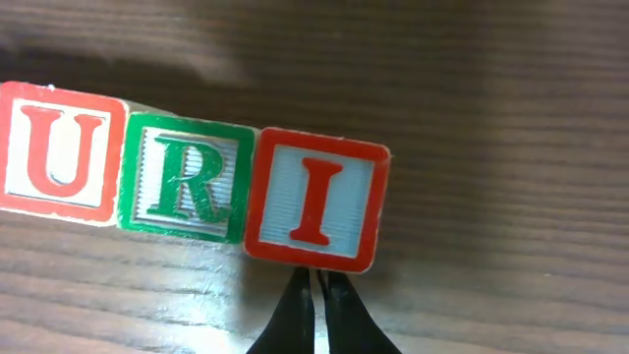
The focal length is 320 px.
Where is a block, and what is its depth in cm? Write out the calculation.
Location: (319, 173)
Edge pixels: (306, 266), (326, 135)
Size in the image = √((326 - 306)² + (266 - 135)²) = 133 px
Physical size ≈ 3.0 cm
Distance = focal length · physical size / size in the image = 320 · 3.0 / 133 = 7.2 cm
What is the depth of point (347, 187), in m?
0.07
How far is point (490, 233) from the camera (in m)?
0.10
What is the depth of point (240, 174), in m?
0.07
